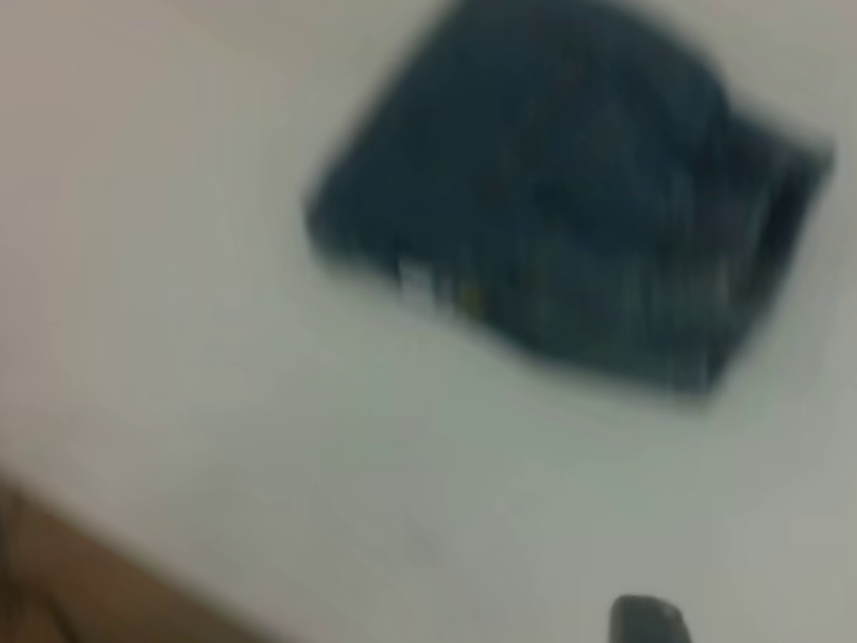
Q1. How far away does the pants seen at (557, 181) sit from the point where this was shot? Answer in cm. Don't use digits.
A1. Fifty-six centimetres

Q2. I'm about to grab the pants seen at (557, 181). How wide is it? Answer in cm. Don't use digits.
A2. Twenty-three centimetres

